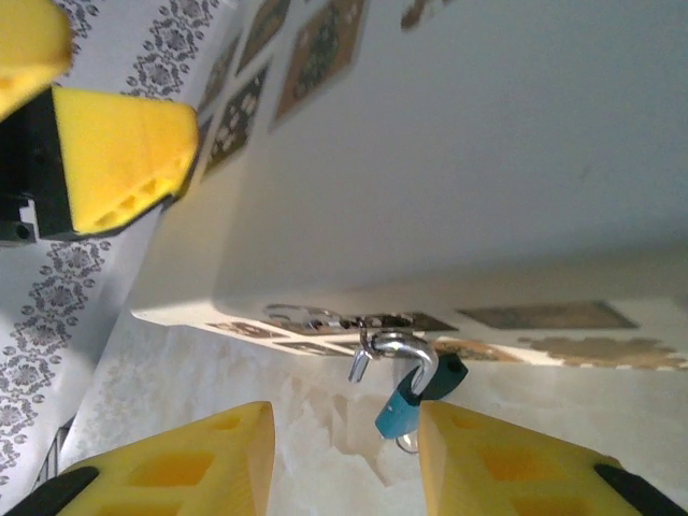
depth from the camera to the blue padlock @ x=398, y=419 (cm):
12.2
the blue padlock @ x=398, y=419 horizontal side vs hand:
right
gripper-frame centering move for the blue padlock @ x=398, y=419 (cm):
right: 1.5, down: 2.1
